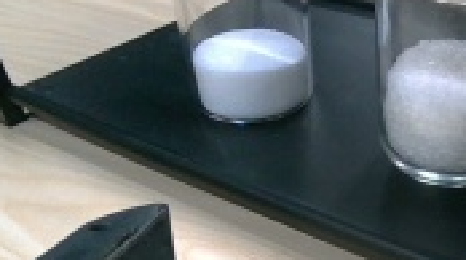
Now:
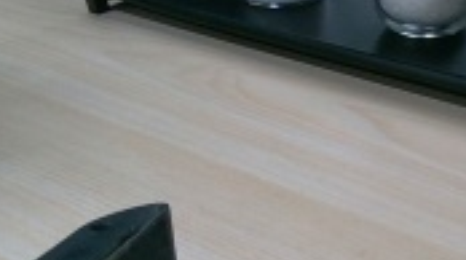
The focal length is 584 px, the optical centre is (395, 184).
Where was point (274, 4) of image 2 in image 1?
[241, 119]
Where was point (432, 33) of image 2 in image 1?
[462, 182]
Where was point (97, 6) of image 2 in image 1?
[7, 117]
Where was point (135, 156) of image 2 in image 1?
out of view
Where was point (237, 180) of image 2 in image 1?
out of view
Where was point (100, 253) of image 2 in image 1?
on the gripper
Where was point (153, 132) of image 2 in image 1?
out of view
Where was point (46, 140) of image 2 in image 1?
out of view
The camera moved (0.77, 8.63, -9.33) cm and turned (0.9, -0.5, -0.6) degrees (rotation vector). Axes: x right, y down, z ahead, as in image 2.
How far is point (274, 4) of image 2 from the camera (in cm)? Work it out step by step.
Match in image 1: (241, 119)
Lens distortion: small
Corrected for the turn = (241, 119) rotated by (-0.9, 0.5, 0.6) degrees = (247, 127)
Shift in y = 127 - 4 = 123 px
Pixels from centre = 127 - 184 = -57 px
Depth = (focal length · move down - pixels from centre · move ahead) / shift = (584 · 8.63 - (-57) · (-9.33)) / 123 = (5039.92 - 531.81) / 123 = 4508.11 / 123 = 36.7 cm
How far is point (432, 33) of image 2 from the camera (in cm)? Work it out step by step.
Match in image 1: (462, 182)
Lens distortion: small
Corrected for the turn = (462, 182) rotated by (-0.9, 0.5, 0.6) degrees = (467, 192)
Shift in y = 192 - 33 = 159 px
Pixels from centre = 192 - 184 = 8 px
Depth = (focal length · move down - pixels from centre · move ahead) / shift = (584 · 8.63 - 8 · (-9.33)) / 159 = (5039.92 - (-74.64)) / 159 = 5114.56 / 159 = 32.2 cm
